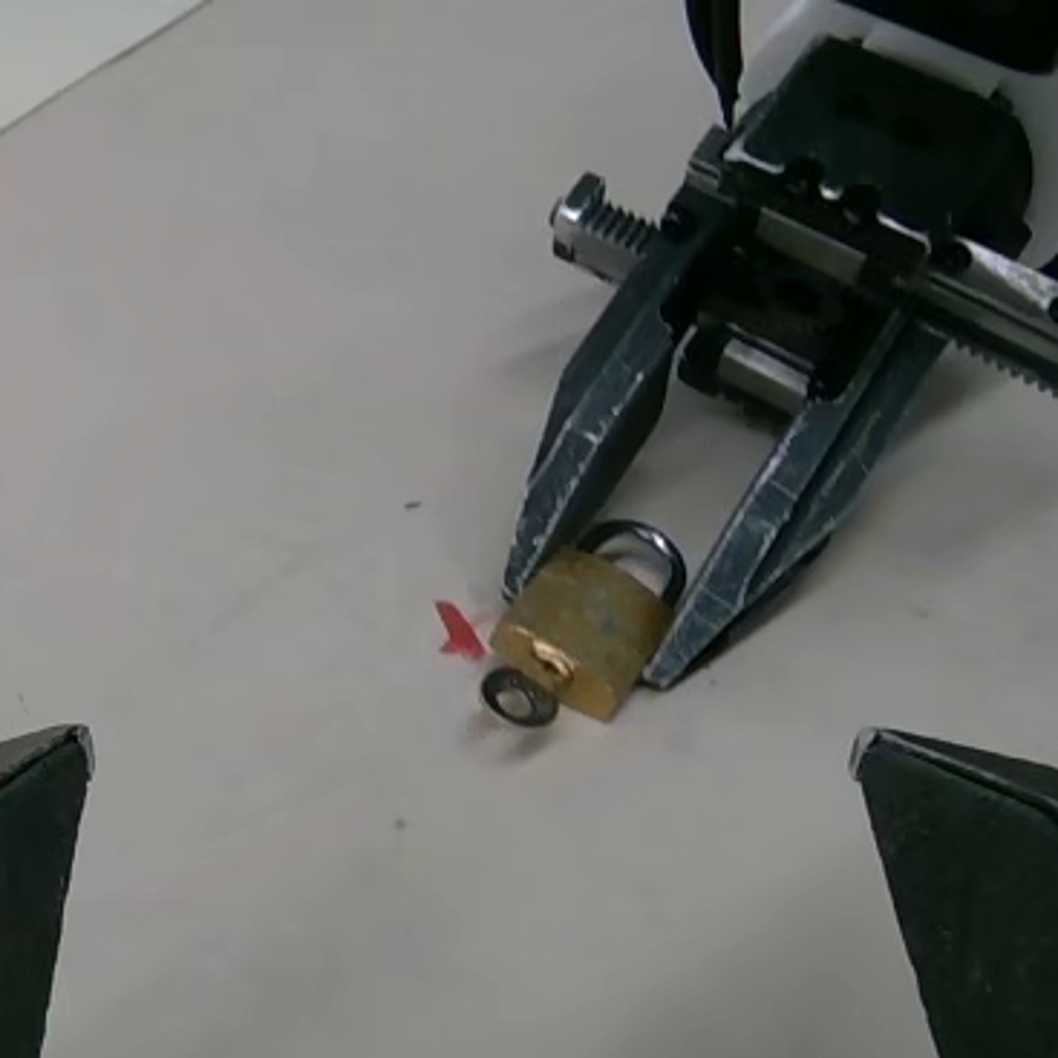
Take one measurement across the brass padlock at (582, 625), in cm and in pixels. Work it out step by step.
Actual size ≈ 2.2 cm
Opposite edges: (524, 591), (644, 661)
Size in pixels = √((644 - 524)² + (661 - 591)²) = 139 px
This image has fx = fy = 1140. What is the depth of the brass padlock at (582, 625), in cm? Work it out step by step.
Distance from the camera = focal length · actual size / size in pixels = 1140 · 2.2 / 139 = 18.0 cm
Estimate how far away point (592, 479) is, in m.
0.197
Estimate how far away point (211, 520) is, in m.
0.219
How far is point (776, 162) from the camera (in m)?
0.181
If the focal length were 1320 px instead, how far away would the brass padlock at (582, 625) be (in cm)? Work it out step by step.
Distance from the camera = focal length · actual size / size in pixels = 1320 · 2.2 / 139 = 20.9 cm
